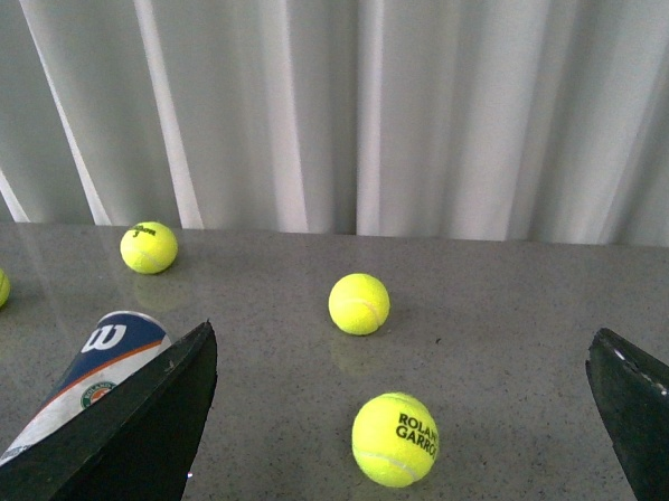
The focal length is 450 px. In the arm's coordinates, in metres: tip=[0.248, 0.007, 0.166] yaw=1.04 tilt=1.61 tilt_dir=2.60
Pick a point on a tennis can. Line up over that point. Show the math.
Tennis can: pixel (99, 368)
Going straight down, the gripper lands: below the image
Error right in the image ≈ -0.221 m
Error up in the image ≈ 0.187 m
Image right, in the arm's axes = (cos(yaw), sin(yaw)) = (cos(1.04), sin(1.04)) = (0.506, 0.862)
Image up, in the arm's axes = (-sin(yaw), cos(yaw)) = (-0.862, 0.506)
Move = error right × image right + error up × image up = -0.221 × (0.506, 0.862) + 0.187 × (-0.862, 0.506) = (-0.273, -0.096) m
Target = tip + move = (0.248, 0.007) + (-0.273, -0.096) = (-0.025, -0.089) m
Distance to move = √((-0.273)² + (-0.096)²) = 0.289 m
Already lined up (within 0.02 m)? 0.289 ≥ 0.02, so no
